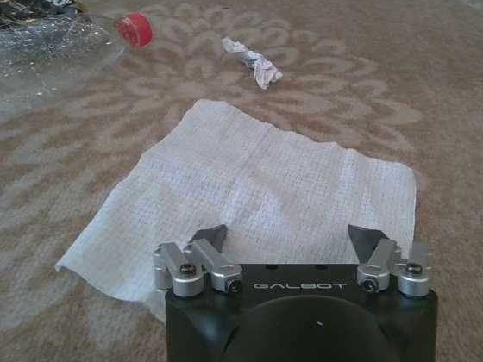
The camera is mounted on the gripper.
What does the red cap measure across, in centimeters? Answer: 3.1 centimeters.
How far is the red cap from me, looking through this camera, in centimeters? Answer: 33.4 centimeters.
